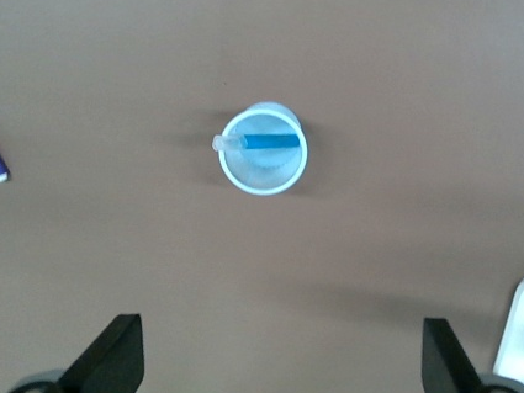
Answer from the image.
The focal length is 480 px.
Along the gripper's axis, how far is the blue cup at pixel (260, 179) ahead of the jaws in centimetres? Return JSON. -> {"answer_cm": 37.3}
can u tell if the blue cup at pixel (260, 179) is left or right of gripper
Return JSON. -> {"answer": "left"}
